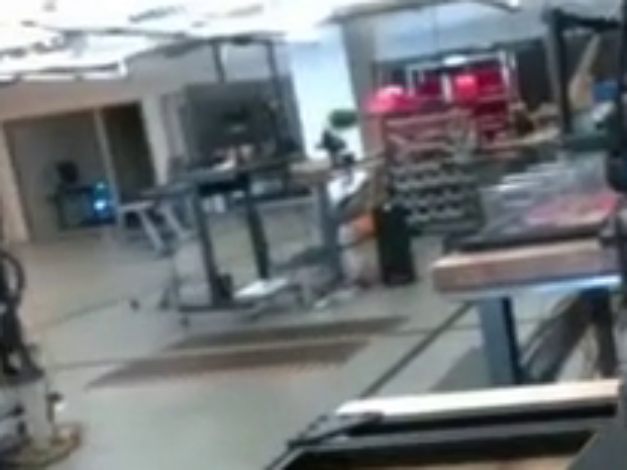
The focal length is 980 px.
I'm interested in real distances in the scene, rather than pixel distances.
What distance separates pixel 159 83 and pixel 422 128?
4.799 feet

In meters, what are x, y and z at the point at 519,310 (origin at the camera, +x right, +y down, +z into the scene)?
(0.441, 0.162, 2.088)

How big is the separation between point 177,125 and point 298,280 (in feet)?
3.444

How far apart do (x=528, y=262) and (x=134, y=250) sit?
15.249 ft

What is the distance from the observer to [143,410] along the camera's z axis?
4.498m

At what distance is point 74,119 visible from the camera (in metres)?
5.811

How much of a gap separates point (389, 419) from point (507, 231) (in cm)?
117.1

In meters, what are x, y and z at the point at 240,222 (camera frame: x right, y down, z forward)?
(-0.384, -0.061, 5.953)

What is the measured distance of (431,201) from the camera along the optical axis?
17.454ft

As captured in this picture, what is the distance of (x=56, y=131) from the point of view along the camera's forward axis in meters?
5.817

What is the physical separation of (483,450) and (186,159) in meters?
4.989

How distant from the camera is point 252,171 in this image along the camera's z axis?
559.1cm

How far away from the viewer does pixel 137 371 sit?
208.46 inches

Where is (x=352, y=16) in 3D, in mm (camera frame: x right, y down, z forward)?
(233, -1160, 5448)

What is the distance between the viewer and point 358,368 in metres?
4.317

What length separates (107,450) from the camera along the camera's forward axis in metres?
4.056

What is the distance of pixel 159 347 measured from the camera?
18.331 feet

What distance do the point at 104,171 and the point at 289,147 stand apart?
1.030 m
